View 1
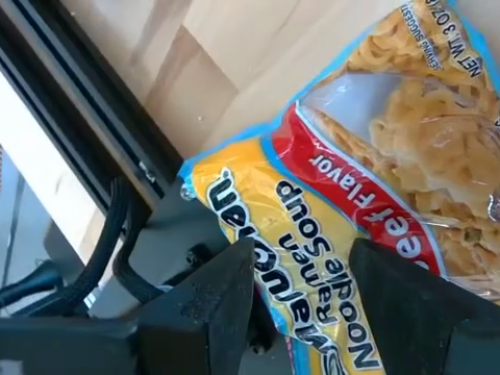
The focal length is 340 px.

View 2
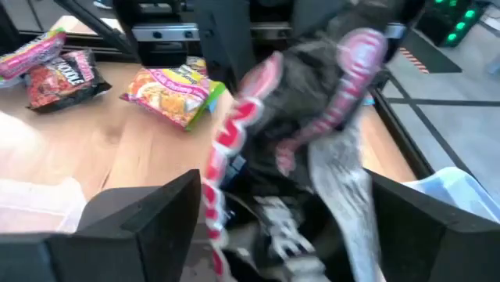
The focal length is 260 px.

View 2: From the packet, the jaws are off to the right as seen in the photo.
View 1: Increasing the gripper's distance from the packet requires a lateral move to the left.
